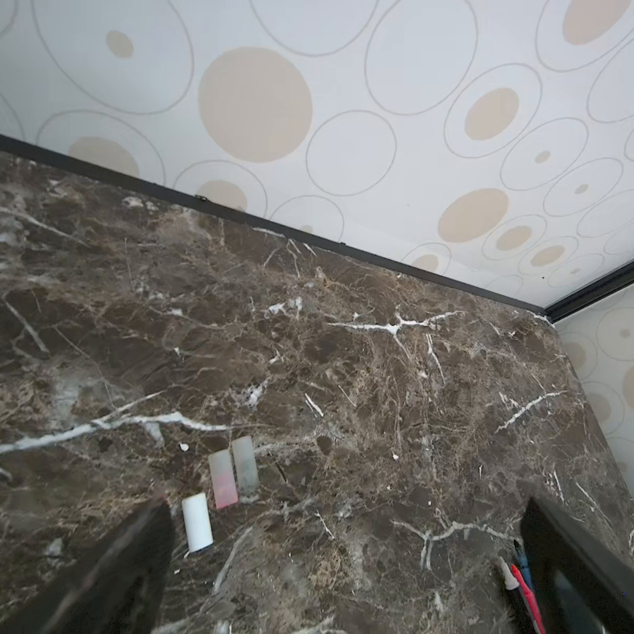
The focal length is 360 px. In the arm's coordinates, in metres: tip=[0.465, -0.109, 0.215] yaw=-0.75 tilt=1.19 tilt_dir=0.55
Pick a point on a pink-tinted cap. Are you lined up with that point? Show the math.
Pink-tinted cap: at (223, 481)
Spot straight below the gripper: (177, 565)
Gap right in the picture ≈ 0.016 m
Gap up in the picture ≈ 0.048 m
Picture right, in the arm's axes = (cos(yaw), sin(yaw)) = (cos(-0.75), sin(-0.75)) = (0.732, -0.682)
Picture up, in the arm's axes = (-sin(yaw), cos(yaw)) = (0.682, 0.732)
Move = gap right × picture right + gap up × picture up = 0.016 × (0.732, -0.682) + 0.048 × (0.682, 0.732) = (0.044, 0.024) m
New position = tip + move = (0.465, -0.109) + (0.044, 0.024) = (0.509, -0.085) m
Distance to move = √(0.044² + 0.024²) = 0.050 m
Lined up (within 0.02 m)? 0.050 ≥ 0.02, so no
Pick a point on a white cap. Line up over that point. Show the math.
White cap: at (197, 521)
Spot straight below the gripper: (177, 565)
Gap right in the picture ≈ 0.004 m
Gap up in the picture ≈ 0.023 m
Picture right, in the arm's axes = (cos(yaw), sin(yaw)) = (cos(-0.75), sin(-0.75)) = (0.732, -0.682)
Picture up, in the arm's axes = (-sin(yaw), cos(yaw)) = (0.682, 0.732)
Move = gap right × picture right + gap up × picture up = 0.004 × (0.732, -0.682) + 0.023 × (0.682, 0.732) = (0.019, 0.014) m
New position = tip + move = (0.465, -0.109) + (0.019, 0.014) = (0.484, -0.095) m
Distance to move = √(0.019² + 0.014²) = 0.024 m
Lined up to begin with (within 0.02 m)? 0.024 ≥ 0.02, so no
